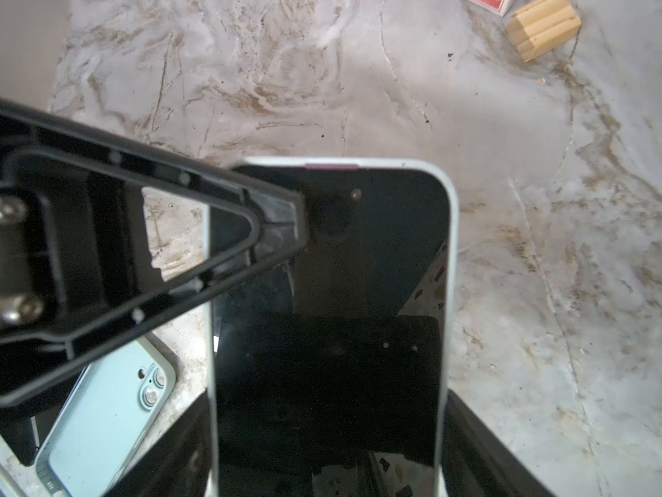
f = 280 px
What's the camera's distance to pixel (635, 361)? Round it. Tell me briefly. Pixel (635, 361) sits about 0.17 m away.
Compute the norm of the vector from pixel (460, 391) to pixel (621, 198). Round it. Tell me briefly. I get 0.16 m.
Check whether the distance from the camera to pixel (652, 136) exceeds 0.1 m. Yes.
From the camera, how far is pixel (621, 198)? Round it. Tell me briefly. Its depth is about 0.18 m.
